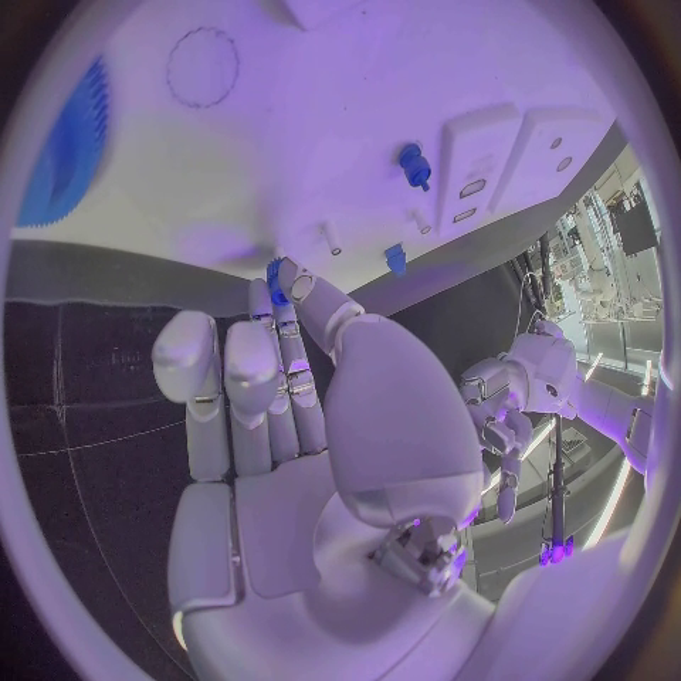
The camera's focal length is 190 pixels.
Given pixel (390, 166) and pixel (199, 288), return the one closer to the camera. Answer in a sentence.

That would be pixel (390, 166).

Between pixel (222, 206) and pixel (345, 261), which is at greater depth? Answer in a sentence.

My answer is pixel (345, 261).

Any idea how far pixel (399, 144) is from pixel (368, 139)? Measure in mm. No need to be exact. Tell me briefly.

Around 19 millimetres.

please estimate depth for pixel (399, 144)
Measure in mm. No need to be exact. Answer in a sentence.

That's 77 millimetres.

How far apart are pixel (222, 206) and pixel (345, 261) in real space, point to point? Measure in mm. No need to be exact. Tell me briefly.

Just about 129 millimetres.

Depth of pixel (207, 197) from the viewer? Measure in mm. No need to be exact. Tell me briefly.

69 millimetres.

